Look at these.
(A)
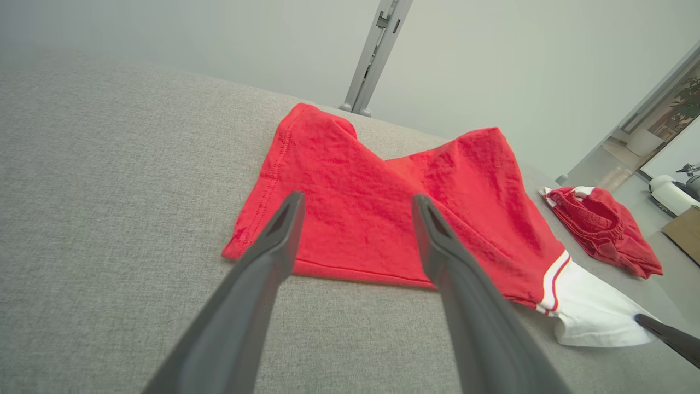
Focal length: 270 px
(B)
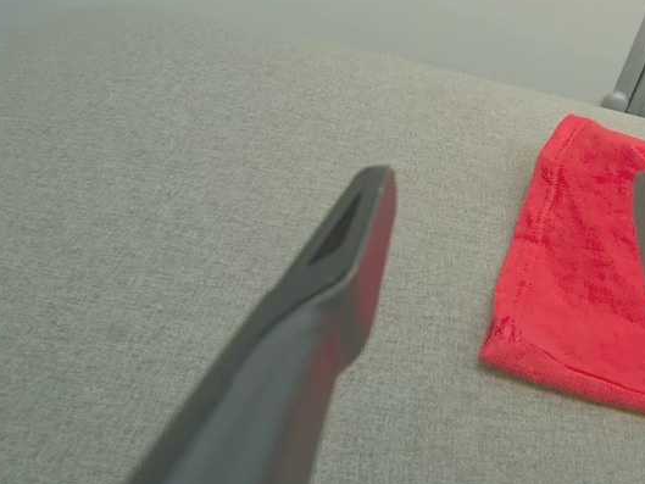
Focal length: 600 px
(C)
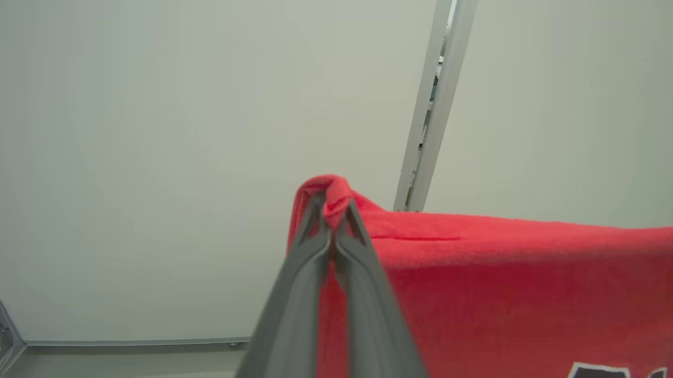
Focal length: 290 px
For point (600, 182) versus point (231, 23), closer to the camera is point (231, 23).
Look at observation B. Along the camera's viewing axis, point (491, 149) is 402 mm out.
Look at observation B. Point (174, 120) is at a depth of 397 mm.
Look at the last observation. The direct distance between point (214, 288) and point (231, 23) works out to 598 mm.
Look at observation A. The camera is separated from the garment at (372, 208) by 246 mm.
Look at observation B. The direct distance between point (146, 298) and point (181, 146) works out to 111 mm.
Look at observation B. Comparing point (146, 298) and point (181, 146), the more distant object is point (181, 146).
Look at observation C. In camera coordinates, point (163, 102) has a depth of 523 mm.
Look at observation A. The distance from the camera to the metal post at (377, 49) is 730 mm.
